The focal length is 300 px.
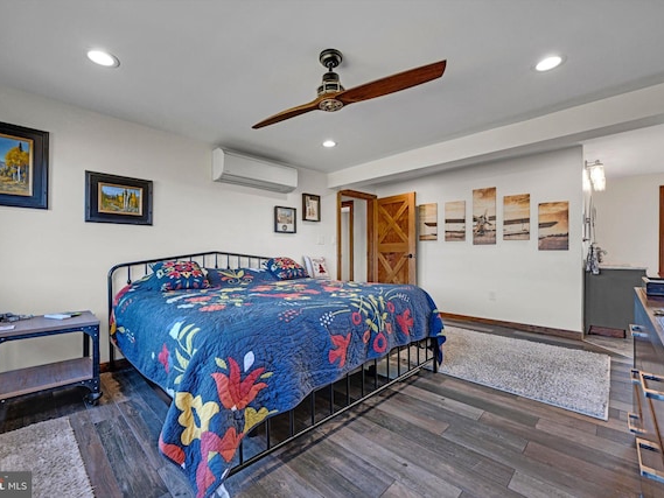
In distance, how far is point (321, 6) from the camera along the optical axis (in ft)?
5.43

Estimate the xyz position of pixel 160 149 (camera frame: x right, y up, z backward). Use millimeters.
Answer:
(-1901, 1095, -3291)

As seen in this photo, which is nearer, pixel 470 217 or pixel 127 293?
pixel 127 293

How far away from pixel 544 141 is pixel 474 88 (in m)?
1.20

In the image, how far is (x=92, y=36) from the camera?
1.84 metres

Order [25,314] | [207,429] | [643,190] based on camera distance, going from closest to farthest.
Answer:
[207,429], [25,314], [643,190]

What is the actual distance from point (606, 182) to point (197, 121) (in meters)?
7.21

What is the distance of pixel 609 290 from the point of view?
383cm

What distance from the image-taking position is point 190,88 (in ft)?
8.09

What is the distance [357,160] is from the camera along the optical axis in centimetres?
457

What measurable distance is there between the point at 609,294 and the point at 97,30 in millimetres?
5586

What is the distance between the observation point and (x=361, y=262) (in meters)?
6.35

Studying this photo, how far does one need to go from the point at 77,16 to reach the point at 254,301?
196cm

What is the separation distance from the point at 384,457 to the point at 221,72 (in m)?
2.78

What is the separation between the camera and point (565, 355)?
317cm

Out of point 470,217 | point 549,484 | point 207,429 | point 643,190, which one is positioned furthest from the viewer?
point 643,190

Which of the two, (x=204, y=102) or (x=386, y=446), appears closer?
(x=386, y=446)

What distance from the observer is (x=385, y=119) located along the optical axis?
10.2 ft

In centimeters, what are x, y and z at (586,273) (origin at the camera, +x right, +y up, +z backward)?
(325, -32, -396)

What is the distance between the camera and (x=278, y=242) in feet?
14.6

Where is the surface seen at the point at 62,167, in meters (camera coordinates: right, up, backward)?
(-2.42, 0.73, -2.64)

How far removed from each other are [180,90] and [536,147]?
3.60 m
